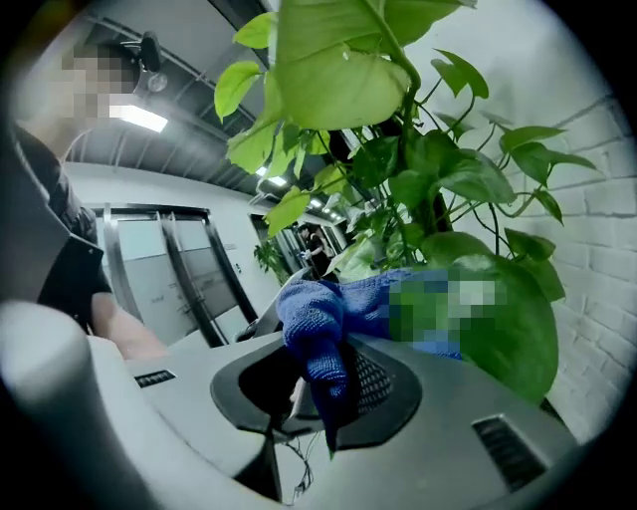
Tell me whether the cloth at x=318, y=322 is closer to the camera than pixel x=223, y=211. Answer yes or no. yes
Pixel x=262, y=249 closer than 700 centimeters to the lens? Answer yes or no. yes
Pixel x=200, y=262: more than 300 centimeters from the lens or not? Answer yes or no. no
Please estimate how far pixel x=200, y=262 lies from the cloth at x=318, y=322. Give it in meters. It comes to 2.748 meters.
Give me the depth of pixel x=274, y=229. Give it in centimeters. Estimated at 48.9 centimeters.
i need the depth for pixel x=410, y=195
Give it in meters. That's 0.160 meters.
